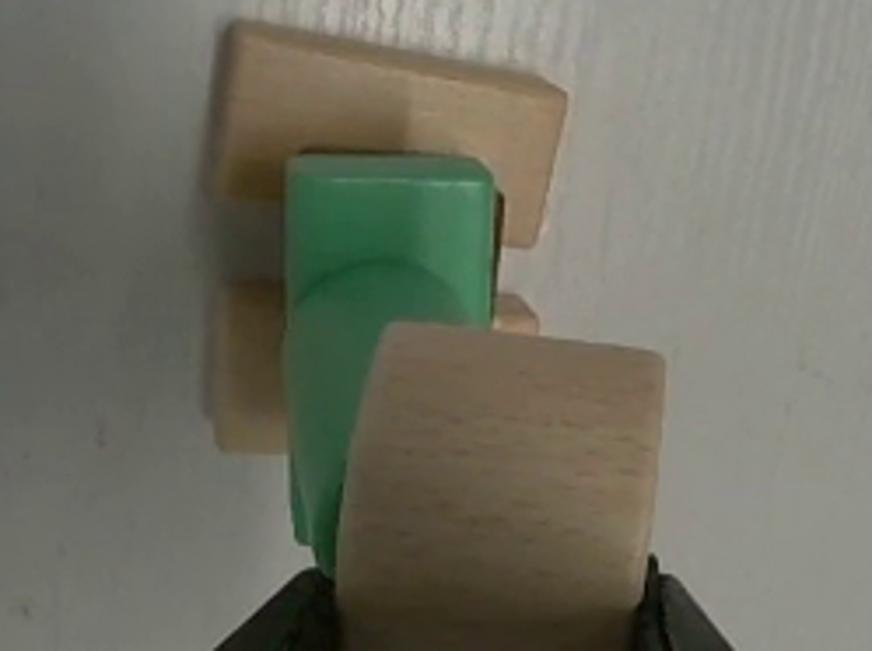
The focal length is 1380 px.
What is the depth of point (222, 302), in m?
0.25
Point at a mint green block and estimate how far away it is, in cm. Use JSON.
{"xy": [393, 232], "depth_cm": 20.3}
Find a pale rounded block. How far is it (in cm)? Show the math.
Pixel: (495, 530)
Edges: (341, 508), (650, 546)
Span in the image = sqrt((650 - 341)^2 + (546 - 508)^2) = 311 px
Actual span ≈ 3.1 cm
Depth = focal length * actual span / span in the image = 1380 * 3.1 / 311 = 13.8 cm
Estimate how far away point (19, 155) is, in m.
0.24
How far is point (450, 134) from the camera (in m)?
0.24
